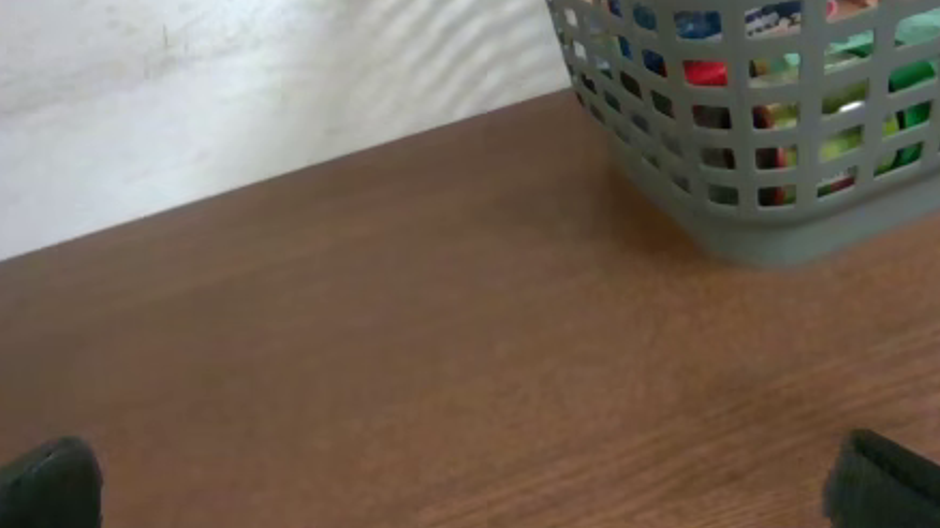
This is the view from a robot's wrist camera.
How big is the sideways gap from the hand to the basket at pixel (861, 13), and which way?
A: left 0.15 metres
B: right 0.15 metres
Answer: B: right 0.15 metres
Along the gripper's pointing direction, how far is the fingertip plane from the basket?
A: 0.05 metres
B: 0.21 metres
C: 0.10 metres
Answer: B: 0.21 metres
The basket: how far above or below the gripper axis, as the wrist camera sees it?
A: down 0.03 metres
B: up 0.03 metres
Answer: B: up 0.03 metres
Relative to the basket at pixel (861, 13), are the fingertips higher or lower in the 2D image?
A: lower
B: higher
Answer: A: lower
